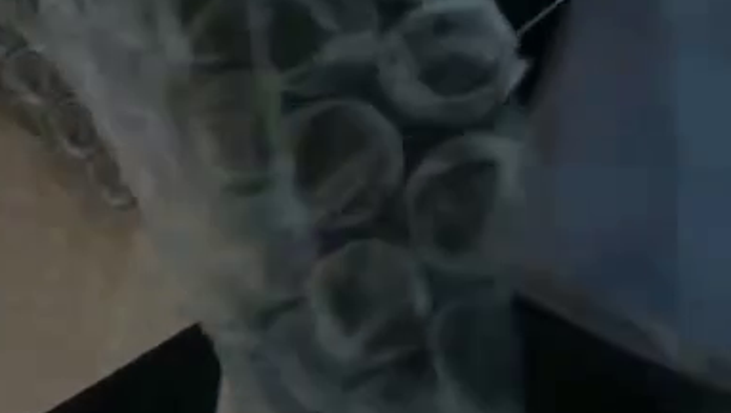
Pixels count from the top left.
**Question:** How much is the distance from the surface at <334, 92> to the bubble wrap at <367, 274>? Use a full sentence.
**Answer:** From the surface at <334, 92> to the bubble wrap at <367, 274> it is 2.6 centimetres.

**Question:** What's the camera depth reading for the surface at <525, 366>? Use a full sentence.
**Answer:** The depth of the surface at <525, 366> is 10.1 centimetres.

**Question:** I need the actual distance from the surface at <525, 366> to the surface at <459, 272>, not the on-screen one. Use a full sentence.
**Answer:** The surface at <459, 272> lies at a distance from the surface at <525, 366> of about 2.3 centimetres.

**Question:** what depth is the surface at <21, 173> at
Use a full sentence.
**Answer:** Seen from the camera, the surface at <21, 173> lies at a depth of 40.9 centimetres.

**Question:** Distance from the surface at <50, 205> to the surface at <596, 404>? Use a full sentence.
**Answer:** The surface at <50, 205> lies at a distance from the surface at <596, 404> of about 41.4 centimetres.

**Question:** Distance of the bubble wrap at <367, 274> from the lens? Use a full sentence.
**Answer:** The bubble wrap at <367, 274> sits 9.0 centimetres from the camera.

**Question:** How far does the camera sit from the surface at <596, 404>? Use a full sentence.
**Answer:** Measured from the camera, the surface at <596, 404> is 8.2 centimetres away.

